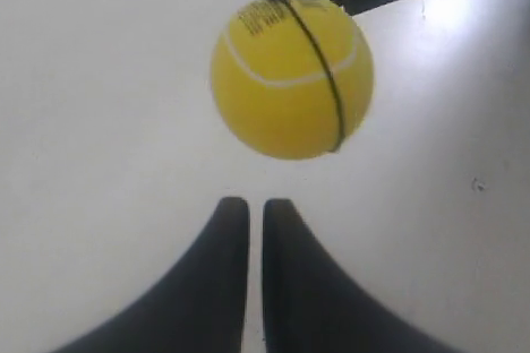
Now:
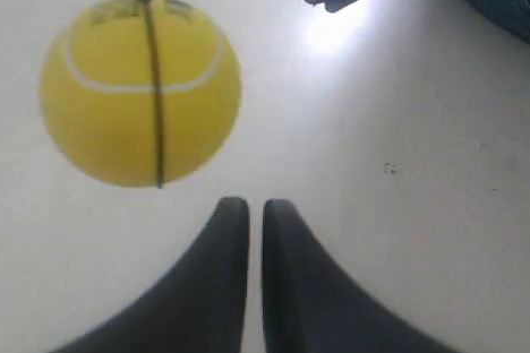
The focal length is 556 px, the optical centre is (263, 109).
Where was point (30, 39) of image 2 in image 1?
[137, 43]
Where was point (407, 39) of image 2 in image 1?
[506, 47]
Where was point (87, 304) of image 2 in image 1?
hidden
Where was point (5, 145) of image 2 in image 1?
[113, 142]
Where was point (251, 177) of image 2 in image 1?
[335, 184]
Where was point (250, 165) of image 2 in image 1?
[334, 173]
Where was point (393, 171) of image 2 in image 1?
[481, 187]
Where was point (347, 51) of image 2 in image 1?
[440, 59]
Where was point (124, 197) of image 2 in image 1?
[214, 197]
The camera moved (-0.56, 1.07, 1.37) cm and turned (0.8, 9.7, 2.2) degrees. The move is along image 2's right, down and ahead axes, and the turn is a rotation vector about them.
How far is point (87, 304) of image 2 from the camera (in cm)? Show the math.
In image 1: hidden, so can't triangulate
Depth: about 26.2 cm
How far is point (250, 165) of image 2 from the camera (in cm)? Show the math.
In image 1: (334, 173)
Lens distortion: small
Corrected for the turn = (334, 173) rotated by (-0.8, -9.7, -2.2) degrees = (242, 179)
Parallax in y = 179 - 165 = 14 px
Pixels from centre = 179 - 109 = 70 px
Depth = (focal length * move down - pixels from centre * move ahead) / parallax = (556 * 1.07 - 70 * 1.37) / 14 = (594.92 - 95.9) / 14 = 499.02 / 14 = 35.6 cm
